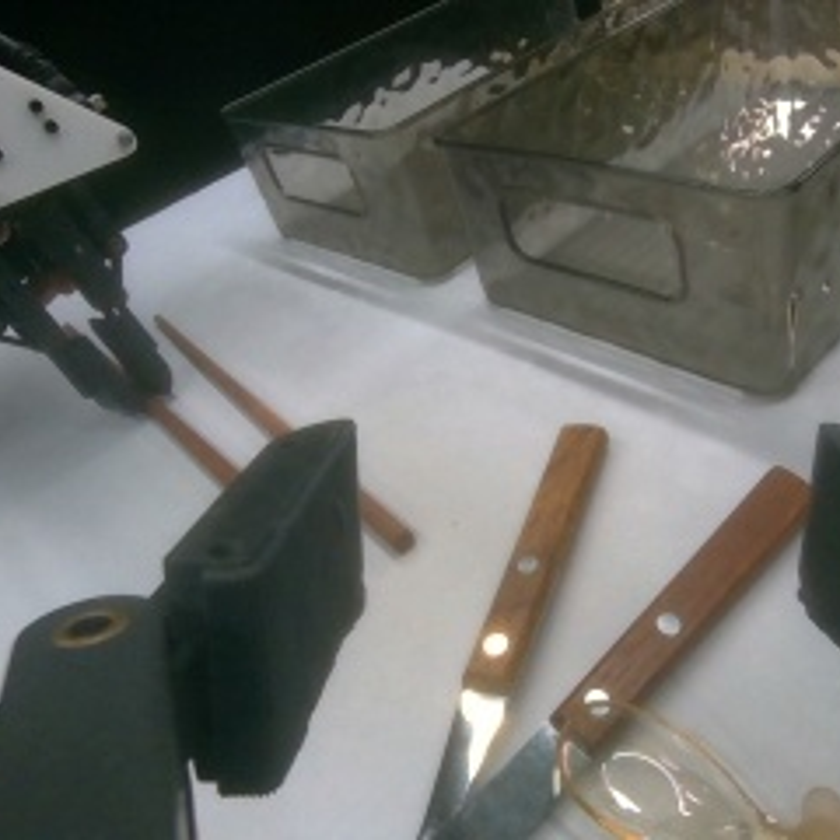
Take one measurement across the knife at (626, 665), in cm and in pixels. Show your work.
True size ≈ 1.3 cm
Edges: (609, 650), (650, 688)
Apparent size = √((650 − 609)² + (688 − 650)²) = 56 px
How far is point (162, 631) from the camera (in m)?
0.064
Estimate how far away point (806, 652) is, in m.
0.188
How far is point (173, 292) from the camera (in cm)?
43.4
